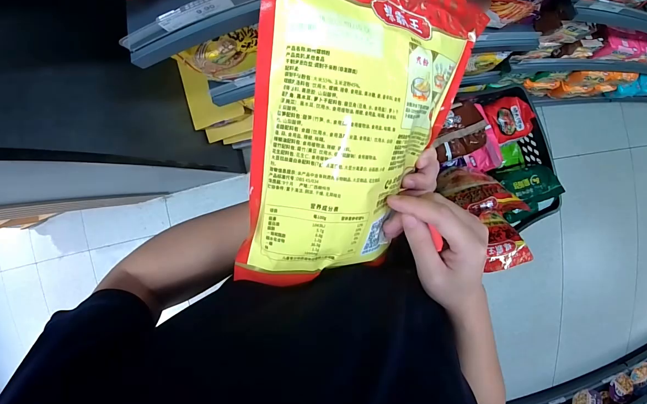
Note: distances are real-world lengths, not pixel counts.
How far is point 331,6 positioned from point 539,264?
5.023 feet

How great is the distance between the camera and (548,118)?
128.7 cm

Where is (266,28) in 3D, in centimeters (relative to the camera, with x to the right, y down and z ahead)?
(-3.0, -10.4, 18.0)

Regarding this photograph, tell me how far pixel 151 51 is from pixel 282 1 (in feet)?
1.131

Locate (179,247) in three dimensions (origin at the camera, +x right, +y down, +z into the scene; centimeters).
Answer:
(-14.3, 4.5, 31.5)

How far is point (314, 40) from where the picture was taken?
0.184 meters

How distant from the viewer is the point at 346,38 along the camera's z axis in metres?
0.188

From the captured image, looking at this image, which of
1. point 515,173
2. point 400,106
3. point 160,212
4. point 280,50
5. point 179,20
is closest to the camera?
point 280,50

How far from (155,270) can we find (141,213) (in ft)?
4.688

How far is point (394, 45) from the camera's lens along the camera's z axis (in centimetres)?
20.6

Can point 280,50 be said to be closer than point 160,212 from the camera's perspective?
Yes

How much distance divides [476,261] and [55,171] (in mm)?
1696

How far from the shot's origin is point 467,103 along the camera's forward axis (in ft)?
2.409

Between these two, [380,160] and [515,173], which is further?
[515,173]

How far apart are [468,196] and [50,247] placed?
2.199 meters

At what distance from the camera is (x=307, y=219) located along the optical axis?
0.240 meters

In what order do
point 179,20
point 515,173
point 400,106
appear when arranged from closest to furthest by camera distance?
point 400,106, point 179,20, point 515,173

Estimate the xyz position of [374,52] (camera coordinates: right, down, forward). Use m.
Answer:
(0.035, -0.095, 0.200)

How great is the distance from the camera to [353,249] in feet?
0.885

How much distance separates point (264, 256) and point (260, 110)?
11.1 centimetres

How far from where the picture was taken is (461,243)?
0.816 ft

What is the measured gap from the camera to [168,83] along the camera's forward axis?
2.707 ft
